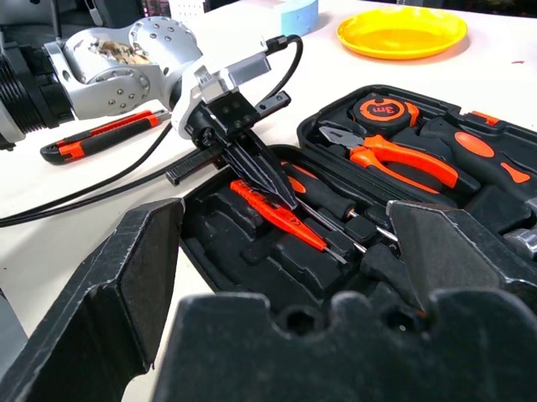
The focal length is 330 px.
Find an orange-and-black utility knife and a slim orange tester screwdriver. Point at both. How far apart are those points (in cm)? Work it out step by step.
Orange-and-black utility knife: pixel (99, 139), depth ~ 38.2 cm
Slim orange tester screwdriver: pixel (281, 216), depth ~ 25.3 cm
Offset in the image plane ~ 22.0 cm
Depth offset = 38.2 - 25.3 = 12.9 cm
Straight-line distance = sqrt(offset in the image plane**2 + depth offset**2) = sqrt(22.0**2 + 12.9**2) = 25.5 cm
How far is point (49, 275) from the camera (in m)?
0.264
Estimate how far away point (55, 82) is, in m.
0.235
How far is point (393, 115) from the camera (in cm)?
31.7
